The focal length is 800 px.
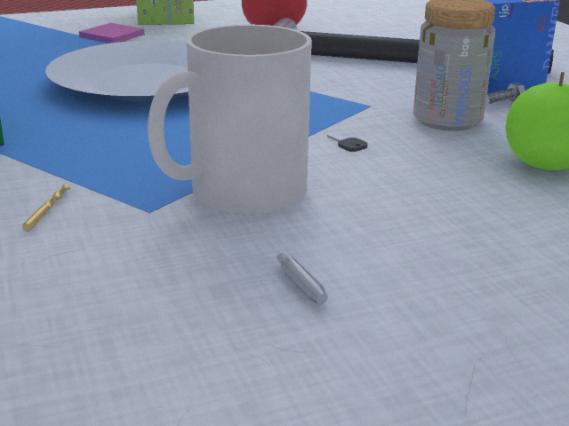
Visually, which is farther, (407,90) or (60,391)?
(407,90)

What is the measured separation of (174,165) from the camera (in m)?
0.52

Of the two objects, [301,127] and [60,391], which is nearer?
[60,391]

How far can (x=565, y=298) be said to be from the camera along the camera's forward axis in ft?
1.48

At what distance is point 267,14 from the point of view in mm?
943

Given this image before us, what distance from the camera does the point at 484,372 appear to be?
39.1 centimetres

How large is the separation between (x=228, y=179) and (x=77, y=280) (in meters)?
0.12

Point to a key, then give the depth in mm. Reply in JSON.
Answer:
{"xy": [348, 143], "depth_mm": 649}

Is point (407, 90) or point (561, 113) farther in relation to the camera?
point (407, 90)

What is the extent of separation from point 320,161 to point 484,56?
0.17m

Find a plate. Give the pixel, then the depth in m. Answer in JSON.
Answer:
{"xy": [122, 68], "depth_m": 0.822}

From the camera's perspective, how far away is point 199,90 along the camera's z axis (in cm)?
51.5

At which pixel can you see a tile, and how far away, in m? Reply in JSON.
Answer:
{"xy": [111, 33], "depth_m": 0.940}

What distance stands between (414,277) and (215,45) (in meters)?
0.22

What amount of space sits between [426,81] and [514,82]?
0.13 metres

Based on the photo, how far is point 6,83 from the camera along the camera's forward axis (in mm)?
785

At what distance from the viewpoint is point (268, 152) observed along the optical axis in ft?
1.71

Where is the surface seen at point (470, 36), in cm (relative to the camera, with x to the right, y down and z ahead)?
(14.9, -14.1, 64.5)

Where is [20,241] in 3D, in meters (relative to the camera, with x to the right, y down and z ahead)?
(-0.165, 0.018, 0.500)

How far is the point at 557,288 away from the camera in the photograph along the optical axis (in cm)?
46.1
